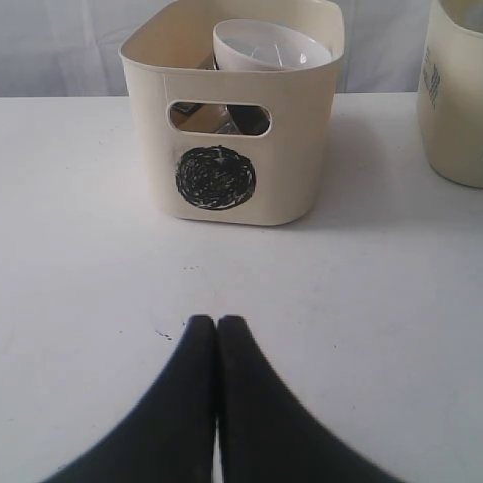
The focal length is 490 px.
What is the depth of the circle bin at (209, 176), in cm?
38.2
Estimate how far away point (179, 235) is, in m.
0.432
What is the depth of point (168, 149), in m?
0.396
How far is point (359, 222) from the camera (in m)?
0.443
